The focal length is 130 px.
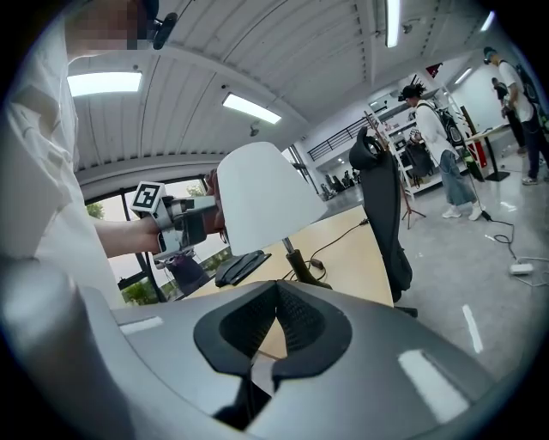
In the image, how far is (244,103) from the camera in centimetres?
143.7

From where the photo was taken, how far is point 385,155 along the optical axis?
0.350m

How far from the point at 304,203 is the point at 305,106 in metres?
3.490

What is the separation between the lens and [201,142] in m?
2.188

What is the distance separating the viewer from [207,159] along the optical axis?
2.620 meters

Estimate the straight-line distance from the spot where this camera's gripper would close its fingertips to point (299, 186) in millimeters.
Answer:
146

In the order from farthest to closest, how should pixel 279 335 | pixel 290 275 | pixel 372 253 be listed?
1. pixel 290 275
2. pixel 372 253
3. pixel 279 335

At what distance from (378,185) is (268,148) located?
0.503 metres

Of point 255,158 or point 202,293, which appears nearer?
point 255,158

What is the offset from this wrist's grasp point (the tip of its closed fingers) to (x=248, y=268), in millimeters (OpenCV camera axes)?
(-150, 230, 579)

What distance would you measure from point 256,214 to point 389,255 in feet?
1.775

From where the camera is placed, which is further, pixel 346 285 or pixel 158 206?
pixel 346 285

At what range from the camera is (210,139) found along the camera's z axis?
89.41 inches

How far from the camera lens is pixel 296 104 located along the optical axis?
227.6cm

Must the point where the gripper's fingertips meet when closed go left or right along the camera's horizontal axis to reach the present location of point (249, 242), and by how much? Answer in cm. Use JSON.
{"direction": "left", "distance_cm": 3.2}

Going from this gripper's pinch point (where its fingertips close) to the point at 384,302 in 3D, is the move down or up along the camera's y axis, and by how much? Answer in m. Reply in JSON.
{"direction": "down", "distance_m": 0.103}

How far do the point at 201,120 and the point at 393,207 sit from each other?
266.7 centimetres

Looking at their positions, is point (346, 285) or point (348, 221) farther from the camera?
point (348, 221)

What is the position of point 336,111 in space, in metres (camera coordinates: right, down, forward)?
(1.539, -2.723, 2.580)

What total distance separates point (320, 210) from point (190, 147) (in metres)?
3.002

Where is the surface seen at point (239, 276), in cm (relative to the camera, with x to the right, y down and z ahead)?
(-19.1, 30.3, 62.6)

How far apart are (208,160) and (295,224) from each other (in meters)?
3.228

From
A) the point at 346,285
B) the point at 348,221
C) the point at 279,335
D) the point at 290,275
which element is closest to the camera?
the point at 279,335

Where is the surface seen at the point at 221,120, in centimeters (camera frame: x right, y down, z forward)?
(-100.0, -177.3, 193.8)

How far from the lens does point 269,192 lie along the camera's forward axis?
18.5cm

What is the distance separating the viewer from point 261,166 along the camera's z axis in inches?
7.78

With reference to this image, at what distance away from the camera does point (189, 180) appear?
2.602 metres
